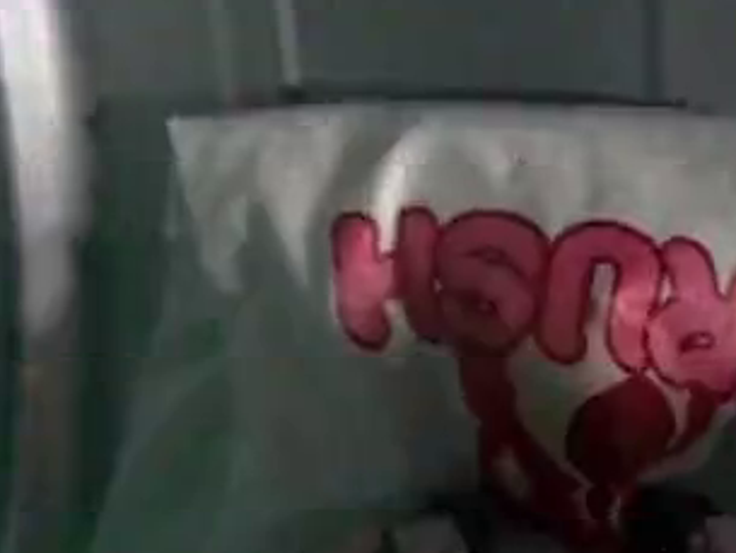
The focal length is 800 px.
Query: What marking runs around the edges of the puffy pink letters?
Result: A dark outline
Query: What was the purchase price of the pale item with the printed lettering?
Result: The photo cannot show this.
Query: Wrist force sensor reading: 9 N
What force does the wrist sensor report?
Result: The wrist sensor reports a force of 9 N.
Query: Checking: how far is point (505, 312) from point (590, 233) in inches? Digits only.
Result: 0.9
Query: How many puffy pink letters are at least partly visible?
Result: Four
